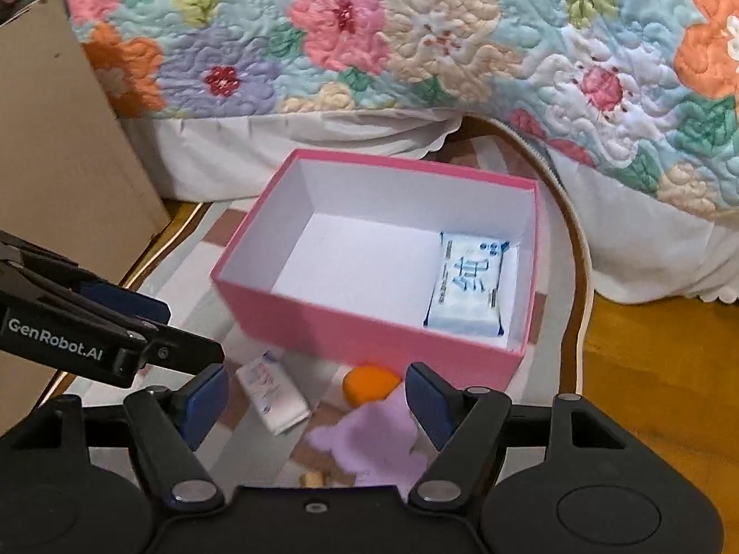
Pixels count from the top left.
1. What's the depth of the orange sponge in this frame (cm)?
About 36.8 cm from the camera.
2. Do you know how wide the orange sponge is (cm)?
Looks like 3.5 cm.
3. When you look at this photo, can you tell me which of the two, the pink box or the blue-and-white wet-wipe pack, is positioned farther away from the camera that took it?
The pink box, it's more distant.
4. How long is the orange sponge physically (cm)?
About 5.2 cm.
